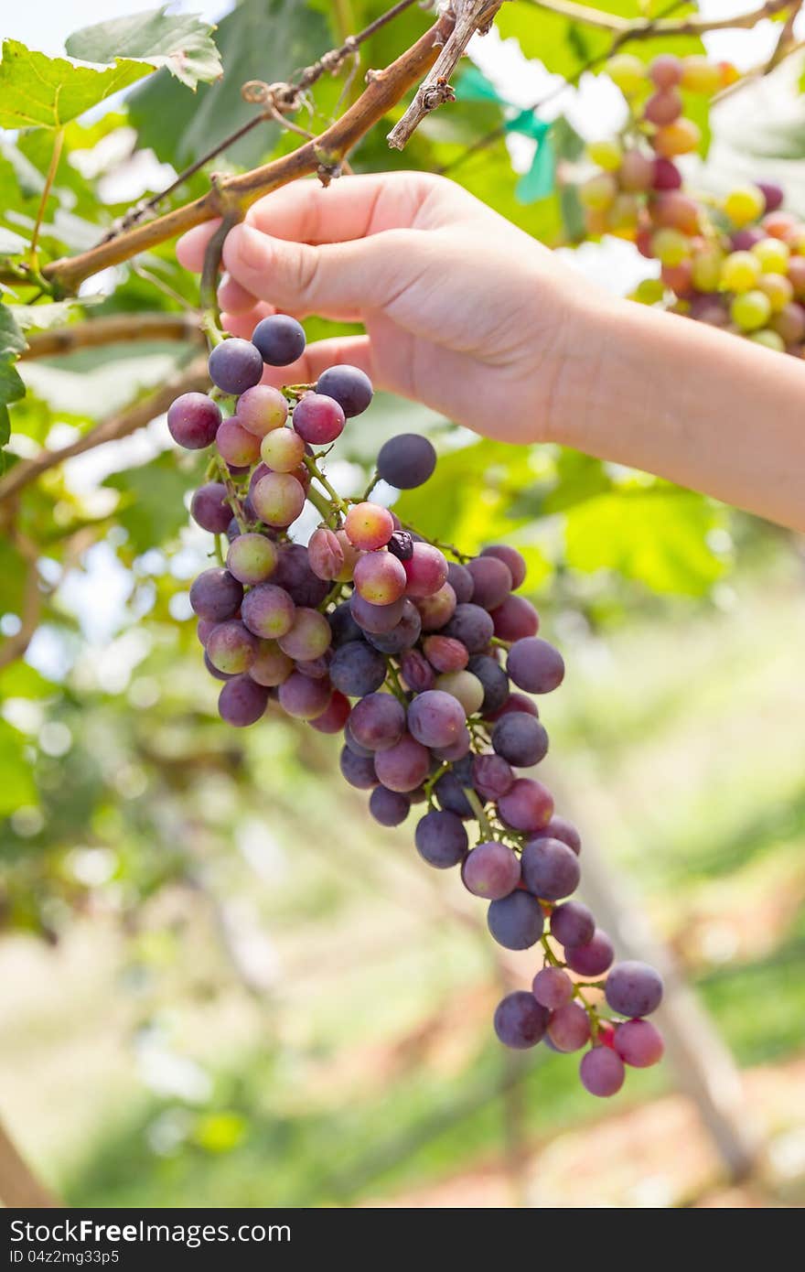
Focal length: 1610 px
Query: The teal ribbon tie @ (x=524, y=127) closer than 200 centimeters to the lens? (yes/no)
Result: yes
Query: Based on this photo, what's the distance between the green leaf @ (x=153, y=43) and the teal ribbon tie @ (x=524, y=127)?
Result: approximately 25.4 centimeters
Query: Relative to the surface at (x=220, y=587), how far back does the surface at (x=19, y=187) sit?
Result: approximately 18.4 centimeters
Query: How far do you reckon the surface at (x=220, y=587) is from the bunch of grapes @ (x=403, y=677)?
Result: approximately 7.1 centimeters
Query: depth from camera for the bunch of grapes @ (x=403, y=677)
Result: approximately 56.3 centimeters
